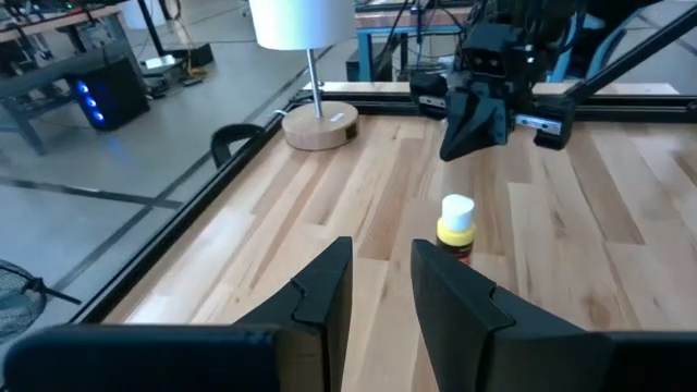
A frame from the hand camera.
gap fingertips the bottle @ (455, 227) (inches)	8.5
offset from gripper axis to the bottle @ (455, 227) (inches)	right by 3.2 / down by 2.9
